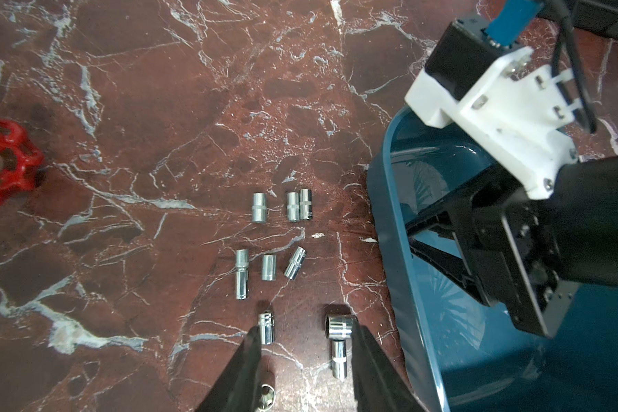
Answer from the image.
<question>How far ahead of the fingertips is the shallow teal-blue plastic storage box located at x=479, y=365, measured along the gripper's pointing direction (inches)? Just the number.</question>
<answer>2.4</answer>
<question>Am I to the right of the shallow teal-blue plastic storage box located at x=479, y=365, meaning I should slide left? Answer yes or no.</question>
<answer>No</answer>
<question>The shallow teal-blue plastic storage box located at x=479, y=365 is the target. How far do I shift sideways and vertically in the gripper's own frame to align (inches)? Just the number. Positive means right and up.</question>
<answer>(6.0, -4.9)</answer>
